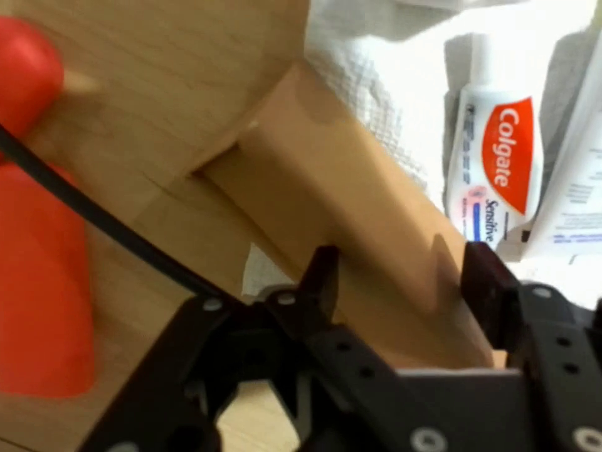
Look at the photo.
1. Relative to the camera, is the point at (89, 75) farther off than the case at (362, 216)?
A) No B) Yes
B) Yes
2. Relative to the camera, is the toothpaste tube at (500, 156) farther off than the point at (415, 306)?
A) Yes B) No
A) Yes
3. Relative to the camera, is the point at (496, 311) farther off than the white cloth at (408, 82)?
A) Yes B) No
B) No
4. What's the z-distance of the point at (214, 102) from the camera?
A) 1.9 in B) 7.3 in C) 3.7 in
B) 7.3 in
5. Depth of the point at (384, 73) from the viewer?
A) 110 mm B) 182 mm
B) 182 mm
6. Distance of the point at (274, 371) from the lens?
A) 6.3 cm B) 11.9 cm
B) 11.9 cm
